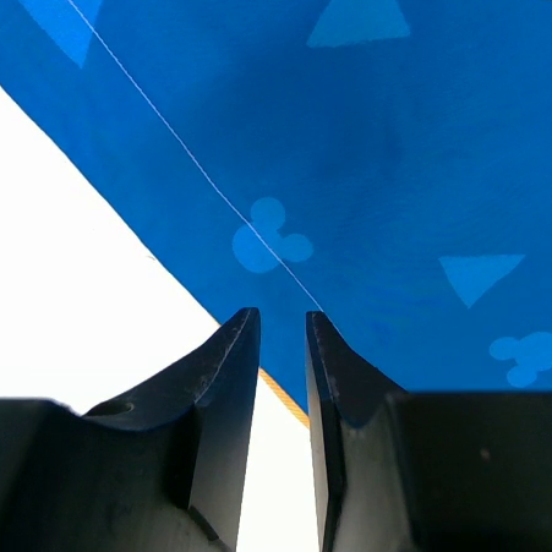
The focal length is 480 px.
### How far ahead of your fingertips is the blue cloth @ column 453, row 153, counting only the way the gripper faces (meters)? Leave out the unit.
0.069

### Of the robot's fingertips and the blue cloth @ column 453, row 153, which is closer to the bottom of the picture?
the robot's fingertips

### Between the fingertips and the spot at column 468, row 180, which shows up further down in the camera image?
the fingertips

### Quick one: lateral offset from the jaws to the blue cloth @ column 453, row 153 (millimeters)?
right by 64

